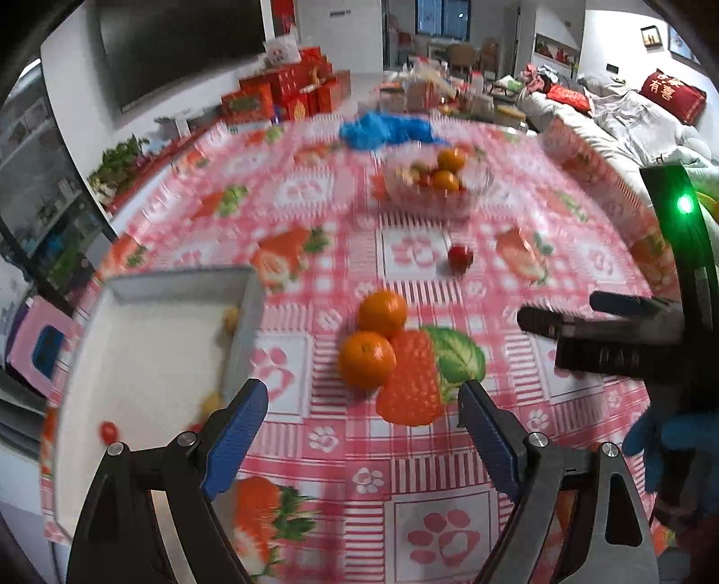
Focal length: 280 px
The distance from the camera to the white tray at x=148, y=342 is 0.213 m.
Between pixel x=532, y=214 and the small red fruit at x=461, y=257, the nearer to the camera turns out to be the small red fruit at x=461, y=257.
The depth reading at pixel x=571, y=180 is 0.371 m.
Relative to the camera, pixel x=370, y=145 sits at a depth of 0.392 m.
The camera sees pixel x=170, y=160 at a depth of 1.194 m.
